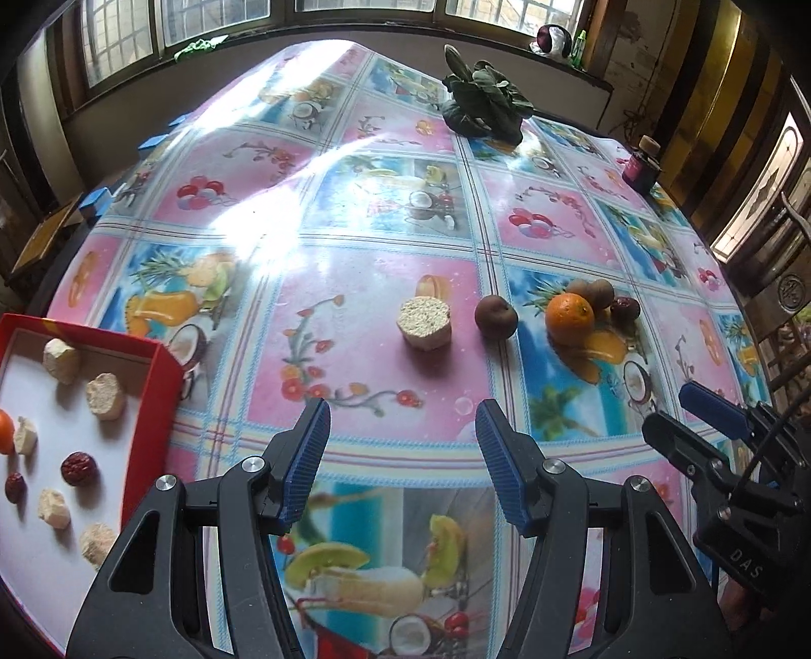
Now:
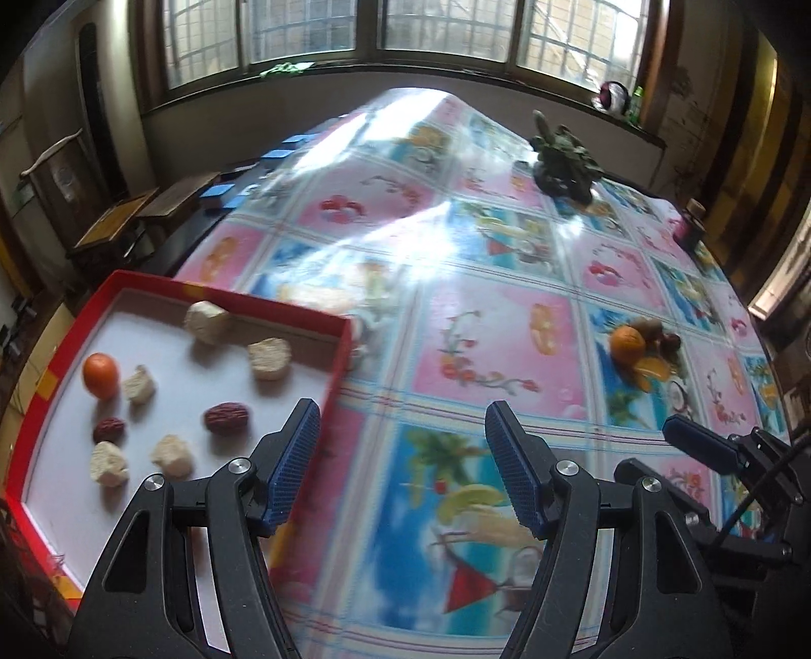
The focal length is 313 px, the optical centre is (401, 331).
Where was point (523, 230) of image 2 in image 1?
[421, 180]
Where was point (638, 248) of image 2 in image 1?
[579, 190]
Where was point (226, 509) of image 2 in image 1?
on the gripper
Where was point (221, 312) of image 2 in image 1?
[66, 349]
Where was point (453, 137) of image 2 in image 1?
[347, 86]
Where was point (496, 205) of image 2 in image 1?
[391, 154]
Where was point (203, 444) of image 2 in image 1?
[71, 496]
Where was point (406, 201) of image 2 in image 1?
[275, 167]
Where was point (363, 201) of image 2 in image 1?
[225, 177]
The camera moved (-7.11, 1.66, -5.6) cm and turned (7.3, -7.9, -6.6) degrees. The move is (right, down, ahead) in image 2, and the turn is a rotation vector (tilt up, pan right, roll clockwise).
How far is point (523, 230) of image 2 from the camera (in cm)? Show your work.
Same point in image 1: (421, 180)
Lens distortion: too large to triangulate
Estimated depth ≈ 32.6 cm
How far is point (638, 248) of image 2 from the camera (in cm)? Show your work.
Same point in image 1: (579, 190)
Lens distortion: too large to triangulate
Estimated depth ≈ 34.3 cm
